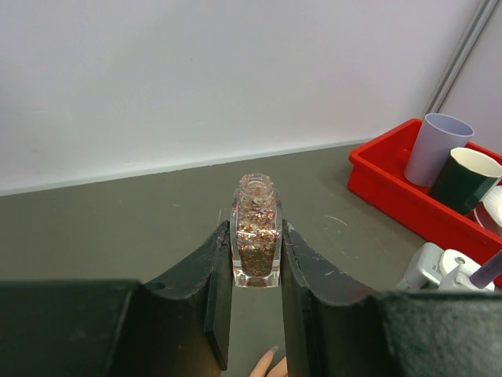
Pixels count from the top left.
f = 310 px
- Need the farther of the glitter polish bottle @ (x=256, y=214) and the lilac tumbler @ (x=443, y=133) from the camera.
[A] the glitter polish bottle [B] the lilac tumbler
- B
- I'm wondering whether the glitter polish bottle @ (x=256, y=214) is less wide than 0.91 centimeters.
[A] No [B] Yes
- A
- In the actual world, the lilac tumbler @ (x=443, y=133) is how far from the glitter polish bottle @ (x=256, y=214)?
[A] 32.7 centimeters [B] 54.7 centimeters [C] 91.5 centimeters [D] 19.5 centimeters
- B
